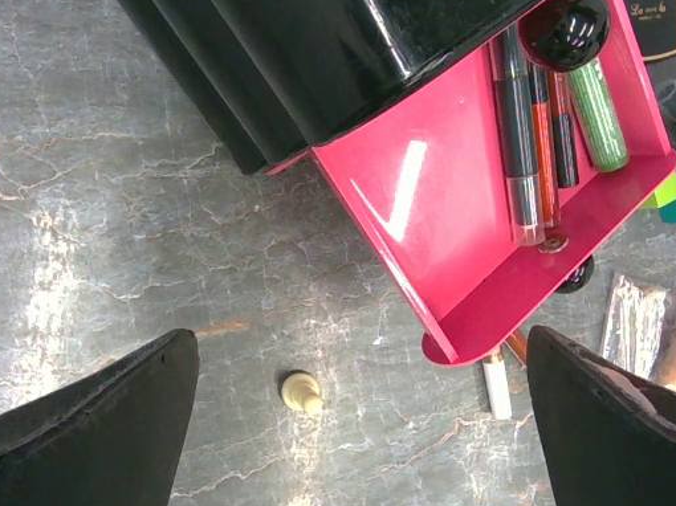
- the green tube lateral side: Right
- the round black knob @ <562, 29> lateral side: Right
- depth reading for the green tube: 30cm
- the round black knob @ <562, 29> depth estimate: 19cm
